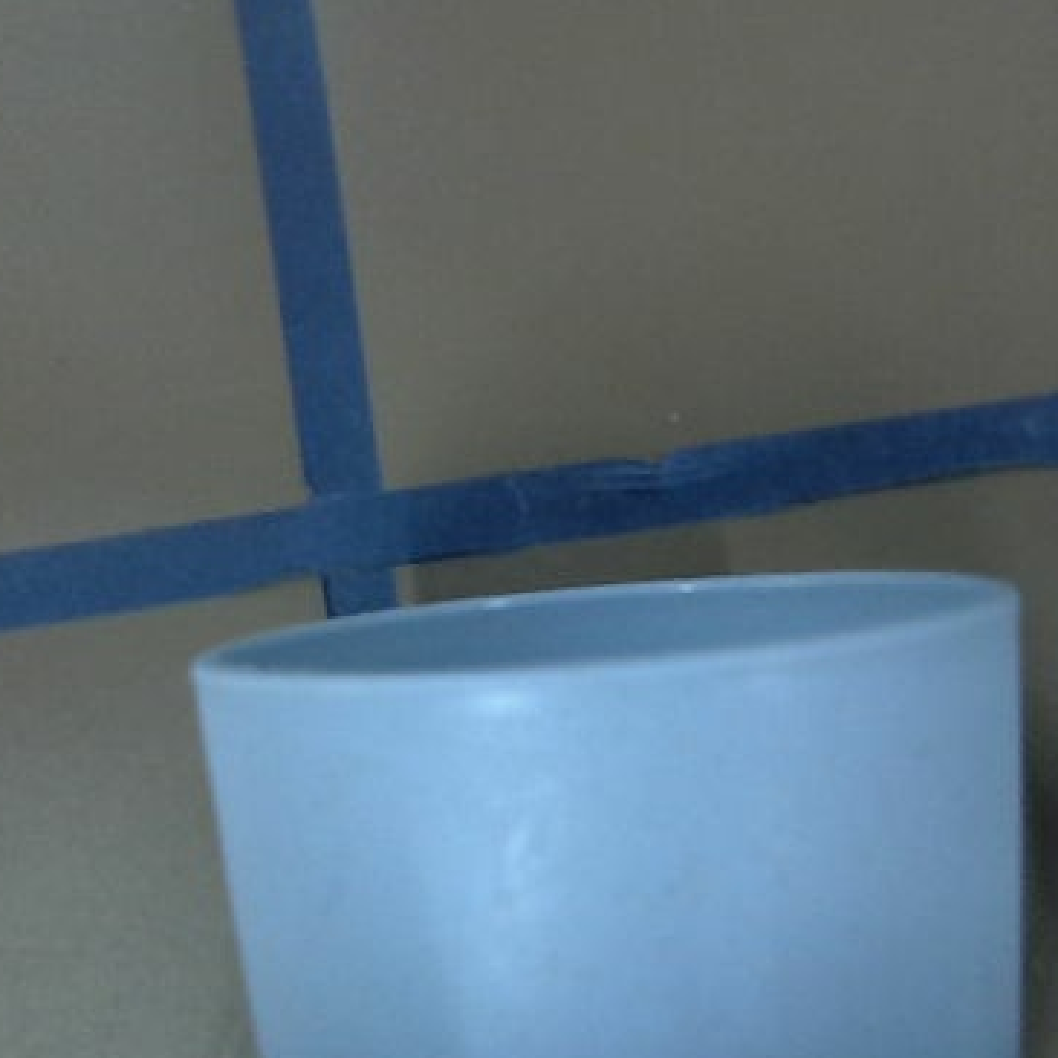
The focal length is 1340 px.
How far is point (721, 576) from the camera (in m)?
0.175
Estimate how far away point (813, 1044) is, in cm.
10.9
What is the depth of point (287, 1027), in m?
0.120
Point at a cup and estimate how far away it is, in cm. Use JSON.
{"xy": [625, 883], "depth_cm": 10.4}
